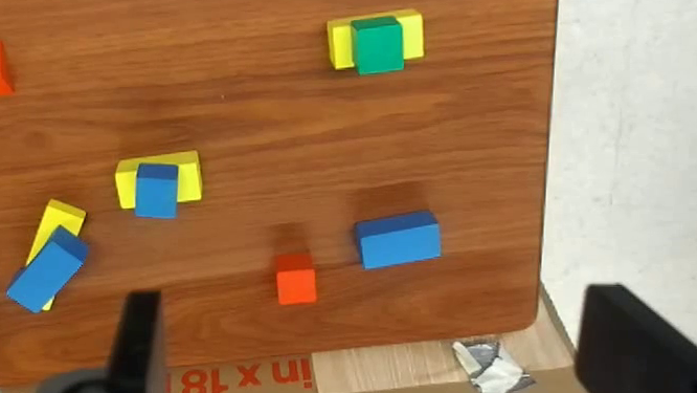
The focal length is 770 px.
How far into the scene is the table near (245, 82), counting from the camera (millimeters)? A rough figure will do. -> 555
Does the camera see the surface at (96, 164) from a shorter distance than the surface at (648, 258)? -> Yes.
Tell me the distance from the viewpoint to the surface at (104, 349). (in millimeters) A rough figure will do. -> 630
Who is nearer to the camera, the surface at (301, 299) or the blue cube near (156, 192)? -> blue cube near (156, 192)
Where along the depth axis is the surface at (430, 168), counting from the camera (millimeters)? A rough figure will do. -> 597
